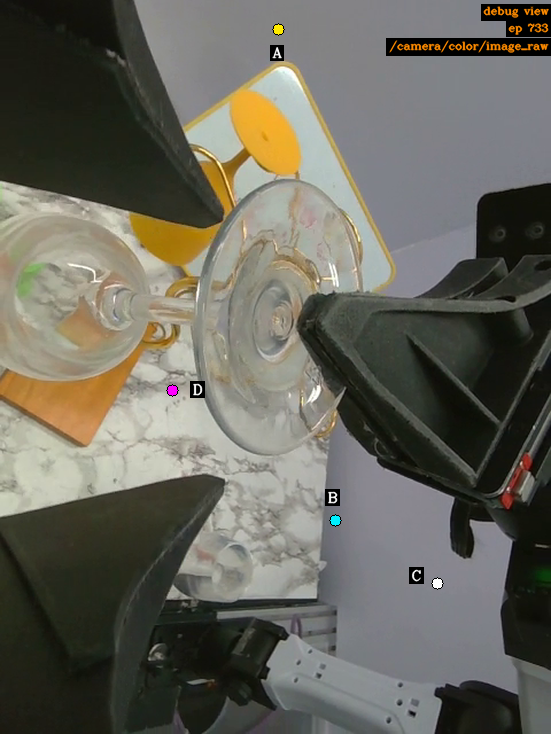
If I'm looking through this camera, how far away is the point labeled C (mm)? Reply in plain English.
Roughly 738 mm from the viewpoint.
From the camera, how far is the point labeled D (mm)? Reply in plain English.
It's 656 mm away.
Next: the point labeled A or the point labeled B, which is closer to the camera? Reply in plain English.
The point labeled A, by the look of it.
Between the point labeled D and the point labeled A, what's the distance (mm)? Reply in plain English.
About 511 mm, straight-line.
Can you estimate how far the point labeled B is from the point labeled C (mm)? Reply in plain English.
Estimated: 228 mm.
